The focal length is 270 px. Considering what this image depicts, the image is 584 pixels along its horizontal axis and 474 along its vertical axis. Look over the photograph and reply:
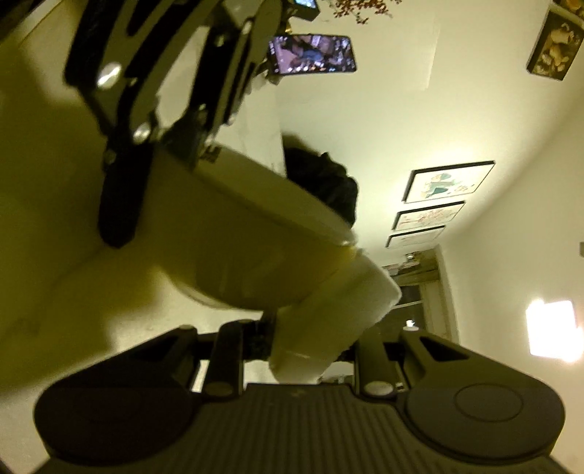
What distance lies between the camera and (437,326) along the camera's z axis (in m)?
4.065

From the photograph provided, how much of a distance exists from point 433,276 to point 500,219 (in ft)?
6.542

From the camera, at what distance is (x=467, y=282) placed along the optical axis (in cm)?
319.0

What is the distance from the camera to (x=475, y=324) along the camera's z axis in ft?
10.147

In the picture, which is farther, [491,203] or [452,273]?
[452,273]

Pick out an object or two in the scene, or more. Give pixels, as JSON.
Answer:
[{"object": "white sponge block", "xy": [336, 314]}]

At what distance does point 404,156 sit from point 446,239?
7.684ft

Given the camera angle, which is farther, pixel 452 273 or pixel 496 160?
pixel 452 273

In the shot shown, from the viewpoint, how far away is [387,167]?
1612mm

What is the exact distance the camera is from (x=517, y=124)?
114.9 centimetres

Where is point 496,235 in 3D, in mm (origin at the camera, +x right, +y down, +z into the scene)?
(2132, -80, 2387)

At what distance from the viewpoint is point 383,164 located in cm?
158.4

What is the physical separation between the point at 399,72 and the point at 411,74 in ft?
0.196

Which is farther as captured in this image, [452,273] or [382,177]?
[452,273]

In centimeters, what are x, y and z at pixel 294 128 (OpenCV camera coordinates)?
(-3.2, -55.0, 121.6)

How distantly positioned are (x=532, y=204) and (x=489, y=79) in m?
1.461

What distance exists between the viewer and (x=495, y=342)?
2603mm

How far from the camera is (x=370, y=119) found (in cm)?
119.6
